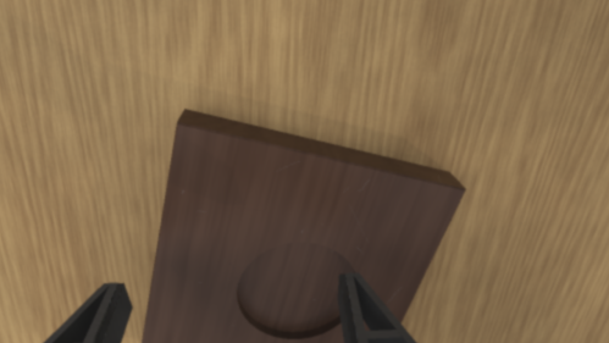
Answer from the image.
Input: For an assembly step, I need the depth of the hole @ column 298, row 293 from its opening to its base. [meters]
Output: 0.004 meters
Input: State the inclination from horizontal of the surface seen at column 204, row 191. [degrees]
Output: 0 degrees
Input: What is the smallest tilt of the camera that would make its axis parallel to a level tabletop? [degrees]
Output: 66 degrees
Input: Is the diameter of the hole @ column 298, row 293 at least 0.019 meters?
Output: Yes
